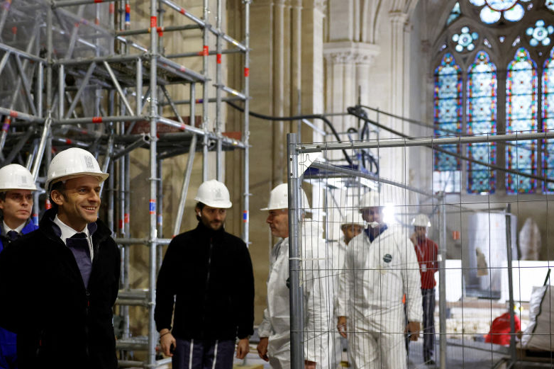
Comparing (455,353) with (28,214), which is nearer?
(28,214)

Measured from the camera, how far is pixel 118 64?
8074 millimetres

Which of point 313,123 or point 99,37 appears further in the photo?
point 313,123

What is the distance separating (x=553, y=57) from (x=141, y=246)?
923 inches

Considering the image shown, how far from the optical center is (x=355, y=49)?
20682 millimetres

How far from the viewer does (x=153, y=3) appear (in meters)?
7.50

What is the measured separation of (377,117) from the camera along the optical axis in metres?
21.3

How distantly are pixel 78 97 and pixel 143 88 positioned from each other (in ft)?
6.73

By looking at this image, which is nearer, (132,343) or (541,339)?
(132,343)

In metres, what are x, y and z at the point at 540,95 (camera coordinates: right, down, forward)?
(9.53, -3.22, 29.25)

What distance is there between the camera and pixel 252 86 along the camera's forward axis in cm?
1440

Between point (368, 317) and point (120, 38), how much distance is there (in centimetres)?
442

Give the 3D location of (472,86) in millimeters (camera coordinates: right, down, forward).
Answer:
(7393, -3704, 30405)

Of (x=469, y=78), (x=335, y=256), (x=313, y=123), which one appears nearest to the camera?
(x=335, y=256)

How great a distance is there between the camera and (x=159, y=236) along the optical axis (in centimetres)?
915

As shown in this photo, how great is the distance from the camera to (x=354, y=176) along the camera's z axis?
601 cm

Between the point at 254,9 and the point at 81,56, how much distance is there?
6524mm

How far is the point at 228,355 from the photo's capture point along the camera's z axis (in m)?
5.23

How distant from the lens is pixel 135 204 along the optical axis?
379 inches

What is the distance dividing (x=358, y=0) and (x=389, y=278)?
1508 centimetres

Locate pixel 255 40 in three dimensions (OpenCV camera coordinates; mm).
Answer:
(-401, -2631, 14515)

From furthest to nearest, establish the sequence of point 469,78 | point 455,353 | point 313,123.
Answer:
point 469,78 → point 313,123 → point 455,353

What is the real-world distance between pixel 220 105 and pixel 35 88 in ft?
7.65
